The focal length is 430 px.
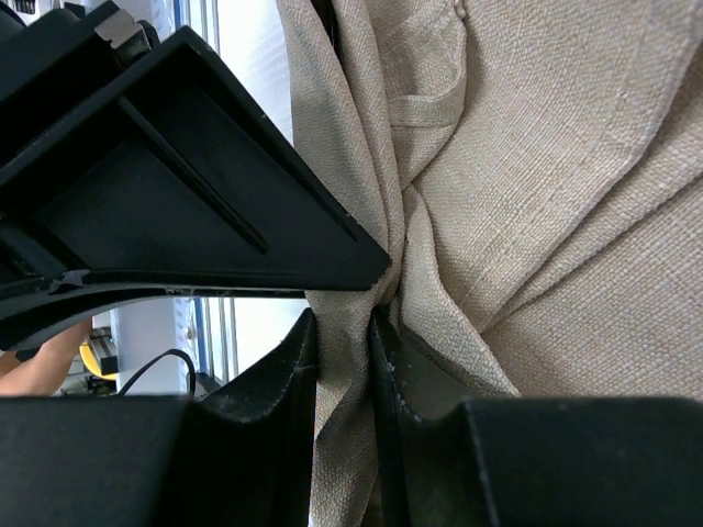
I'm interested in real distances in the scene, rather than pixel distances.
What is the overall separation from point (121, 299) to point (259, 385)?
0.077m

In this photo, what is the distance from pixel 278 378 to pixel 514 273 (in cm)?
6.5

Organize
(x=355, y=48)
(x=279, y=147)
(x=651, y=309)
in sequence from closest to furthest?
(x=651, y=309), (x=279, y=147), (x=355, y=48)

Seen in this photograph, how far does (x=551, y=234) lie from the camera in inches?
3.90

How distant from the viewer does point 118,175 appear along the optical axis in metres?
0.107

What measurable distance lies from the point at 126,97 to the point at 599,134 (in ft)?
0.345

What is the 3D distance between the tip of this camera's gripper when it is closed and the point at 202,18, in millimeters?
233

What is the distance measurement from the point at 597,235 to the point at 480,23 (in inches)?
2.54

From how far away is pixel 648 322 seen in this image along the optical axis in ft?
0.275

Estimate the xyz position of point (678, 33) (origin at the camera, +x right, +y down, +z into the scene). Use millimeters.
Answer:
(59, -42, 77)

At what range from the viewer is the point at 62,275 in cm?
9.4

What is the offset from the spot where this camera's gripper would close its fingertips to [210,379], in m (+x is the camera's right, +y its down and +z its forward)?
(-0.100, 0.064, 0.166)

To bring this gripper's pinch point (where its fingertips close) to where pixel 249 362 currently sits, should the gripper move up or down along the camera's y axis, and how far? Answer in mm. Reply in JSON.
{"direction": "down", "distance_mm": 39}

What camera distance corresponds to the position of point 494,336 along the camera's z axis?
0.120 metres

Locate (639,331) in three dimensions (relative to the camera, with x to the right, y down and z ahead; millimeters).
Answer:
(58, 13, 85)

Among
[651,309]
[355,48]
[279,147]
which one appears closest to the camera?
[651,309]

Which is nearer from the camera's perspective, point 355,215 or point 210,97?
point 210,97

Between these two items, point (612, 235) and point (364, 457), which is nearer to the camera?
point (612, 235)

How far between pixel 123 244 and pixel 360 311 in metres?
0.067

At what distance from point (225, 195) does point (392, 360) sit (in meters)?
0.060

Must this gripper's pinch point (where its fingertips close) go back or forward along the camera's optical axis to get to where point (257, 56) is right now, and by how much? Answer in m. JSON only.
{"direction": "forward", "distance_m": 0.068}

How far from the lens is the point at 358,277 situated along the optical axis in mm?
119

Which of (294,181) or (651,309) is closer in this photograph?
(651,309)

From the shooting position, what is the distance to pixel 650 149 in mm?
84

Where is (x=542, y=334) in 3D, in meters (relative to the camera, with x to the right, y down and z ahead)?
(0.048, 0.017, 0.107)

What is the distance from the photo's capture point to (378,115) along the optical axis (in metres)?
0.133

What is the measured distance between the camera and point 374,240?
4.75 inches
